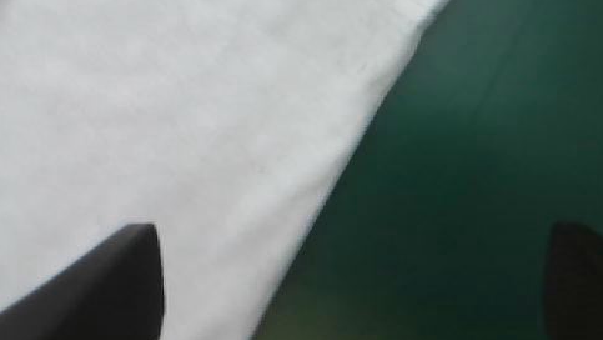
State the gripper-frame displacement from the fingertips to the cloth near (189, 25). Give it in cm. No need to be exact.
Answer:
6 cm to the left, 2 cm up and 11 cm forward to reach the cloth near (189, 25).
